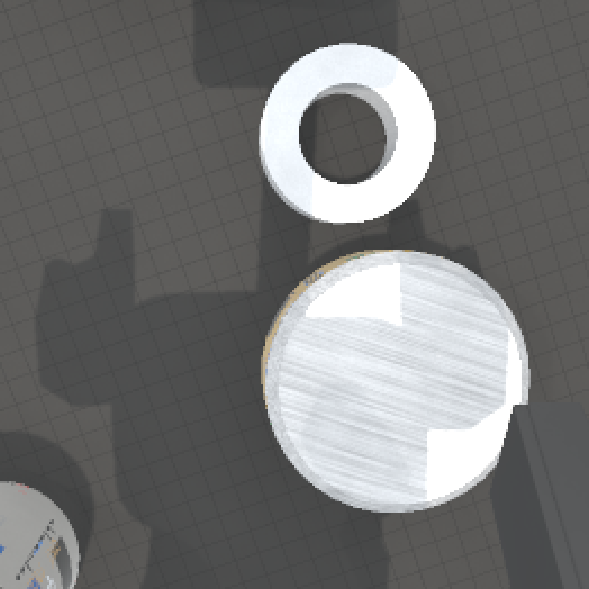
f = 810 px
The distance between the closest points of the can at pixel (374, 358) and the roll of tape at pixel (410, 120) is 1.0 cm.
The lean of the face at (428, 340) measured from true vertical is 90 degrees.
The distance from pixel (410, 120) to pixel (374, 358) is 7.8 cm.
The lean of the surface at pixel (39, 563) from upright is 0 degrees.
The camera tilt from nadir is 6 degrees.
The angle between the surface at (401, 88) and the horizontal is 0 degrees.
